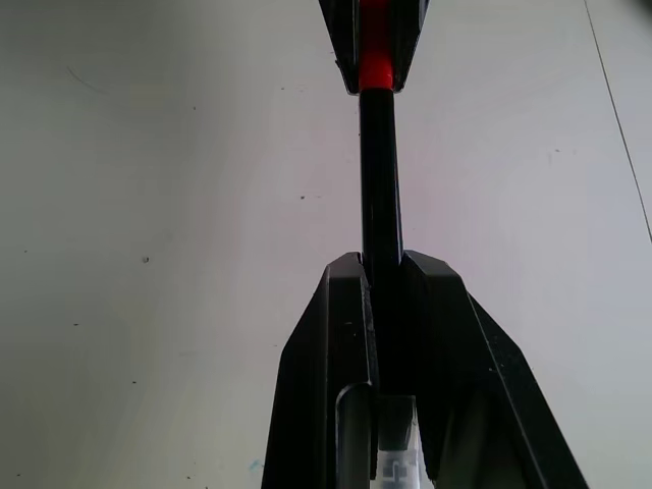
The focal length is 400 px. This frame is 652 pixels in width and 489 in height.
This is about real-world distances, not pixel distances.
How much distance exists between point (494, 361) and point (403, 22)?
82mm

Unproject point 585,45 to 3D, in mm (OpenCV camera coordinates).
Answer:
(183, -138, 276)

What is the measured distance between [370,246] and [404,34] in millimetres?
54

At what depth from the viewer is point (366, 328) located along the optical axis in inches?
2.56

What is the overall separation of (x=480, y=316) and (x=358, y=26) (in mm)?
77

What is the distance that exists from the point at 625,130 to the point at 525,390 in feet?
0.907

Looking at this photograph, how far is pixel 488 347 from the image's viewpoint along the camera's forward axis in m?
0.063

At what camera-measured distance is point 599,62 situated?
274mm

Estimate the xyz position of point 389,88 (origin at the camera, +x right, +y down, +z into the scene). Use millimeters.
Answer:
(17, -39, 100)

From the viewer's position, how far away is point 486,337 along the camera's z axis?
6.5 cm

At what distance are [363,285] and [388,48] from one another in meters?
0.063

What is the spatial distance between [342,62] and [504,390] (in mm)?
85

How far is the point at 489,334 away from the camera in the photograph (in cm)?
6.5

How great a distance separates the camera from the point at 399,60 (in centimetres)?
10.1

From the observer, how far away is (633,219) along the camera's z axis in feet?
0.765

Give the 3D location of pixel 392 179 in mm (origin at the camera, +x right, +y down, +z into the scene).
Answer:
(16, -15, 92)

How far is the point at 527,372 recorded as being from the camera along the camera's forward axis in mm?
62

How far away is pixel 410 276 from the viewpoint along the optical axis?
0.268 ft
